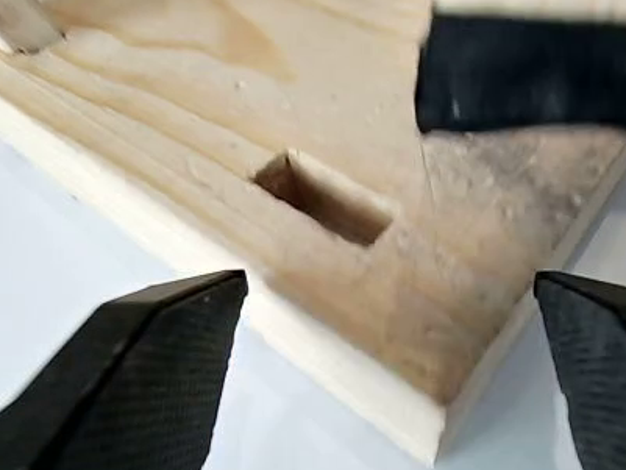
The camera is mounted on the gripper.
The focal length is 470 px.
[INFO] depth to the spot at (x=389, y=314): 10 cm
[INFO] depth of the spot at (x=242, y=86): 16 cm
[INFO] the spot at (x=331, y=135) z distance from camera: 14 cm
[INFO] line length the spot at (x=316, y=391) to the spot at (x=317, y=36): 13 cm
